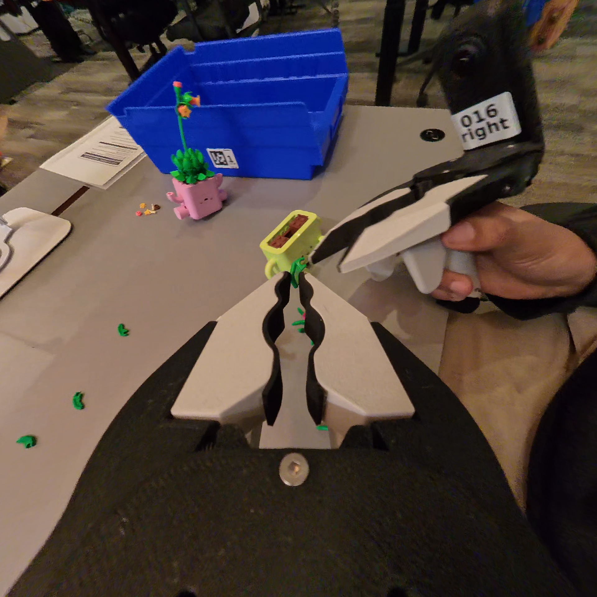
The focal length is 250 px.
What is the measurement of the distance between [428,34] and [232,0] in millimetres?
1591

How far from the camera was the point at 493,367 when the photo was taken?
0.714 ft

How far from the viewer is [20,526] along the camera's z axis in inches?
7.86

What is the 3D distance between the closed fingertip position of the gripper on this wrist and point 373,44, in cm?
306.1

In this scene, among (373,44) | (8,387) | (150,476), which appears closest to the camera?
(150,476)

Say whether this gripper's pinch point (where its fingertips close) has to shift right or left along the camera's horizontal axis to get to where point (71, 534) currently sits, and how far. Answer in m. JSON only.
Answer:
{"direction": "left", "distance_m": 0.041}

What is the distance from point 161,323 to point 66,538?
0.258 metres

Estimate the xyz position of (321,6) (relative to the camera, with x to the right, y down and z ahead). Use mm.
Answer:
(256, -3317, 2847)

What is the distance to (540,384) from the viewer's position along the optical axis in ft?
0.722

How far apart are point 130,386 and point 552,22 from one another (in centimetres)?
293.6

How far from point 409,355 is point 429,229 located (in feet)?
0.279

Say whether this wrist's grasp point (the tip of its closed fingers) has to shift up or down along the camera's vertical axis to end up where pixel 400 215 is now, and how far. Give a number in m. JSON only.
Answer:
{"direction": "up", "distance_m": 0.033}

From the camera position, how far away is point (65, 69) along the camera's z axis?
120.42 inches

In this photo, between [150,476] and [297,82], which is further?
[297,82]

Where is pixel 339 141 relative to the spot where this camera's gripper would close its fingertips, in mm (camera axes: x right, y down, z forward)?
(66, -235, 247)

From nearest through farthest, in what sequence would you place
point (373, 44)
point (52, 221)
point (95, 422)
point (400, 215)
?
point (400, 215) → point (95, 422) → point (52, 221) → point (373, 44)

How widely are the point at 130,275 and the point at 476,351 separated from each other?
1.293 ft

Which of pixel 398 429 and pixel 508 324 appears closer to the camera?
pixel 398 429

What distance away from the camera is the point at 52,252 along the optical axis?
14.34 inches

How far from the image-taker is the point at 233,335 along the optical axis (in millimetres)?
89

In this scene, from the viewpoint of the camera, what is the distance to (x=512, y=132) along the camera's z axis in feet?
0.566

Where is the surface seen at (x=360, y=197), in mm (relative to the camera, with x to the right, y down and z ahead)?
(82, -133, 331)

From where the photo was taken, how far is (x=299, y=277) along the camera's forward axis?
0.429 feet

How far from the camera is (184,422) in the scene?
6.3 cm

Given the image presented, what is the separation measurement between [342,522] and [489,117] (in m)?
0.244

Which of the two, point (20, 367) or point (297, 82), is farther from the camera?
point (297, 82)

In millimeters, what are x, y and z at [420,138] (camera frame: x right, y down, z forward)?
(183, -240, 376)
